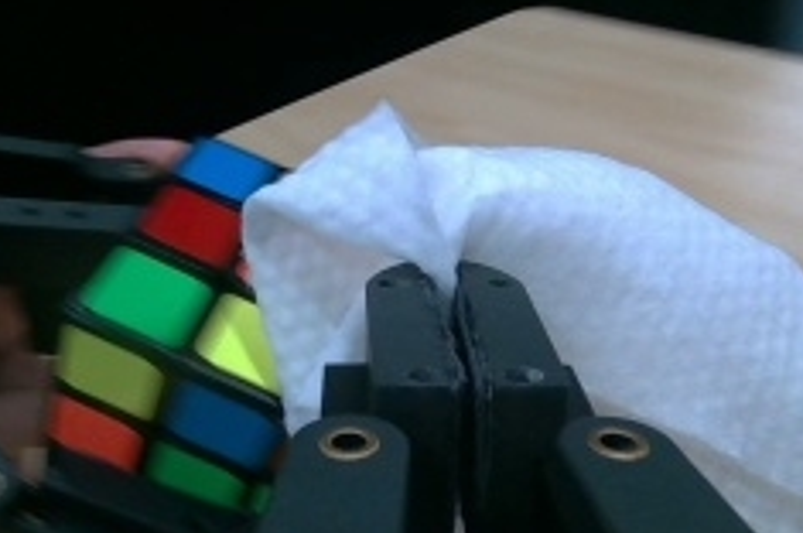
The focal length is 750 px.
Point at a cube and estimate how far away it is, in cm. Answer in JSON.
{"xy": [162, 333], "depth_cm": 13.2}
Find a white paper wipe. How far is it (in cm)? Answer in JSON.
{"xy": [664, 316], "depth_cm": 11.9}
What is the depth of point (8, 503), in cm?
12.5
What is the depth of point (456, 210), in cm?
11.2
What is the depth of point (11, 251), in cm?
16.5
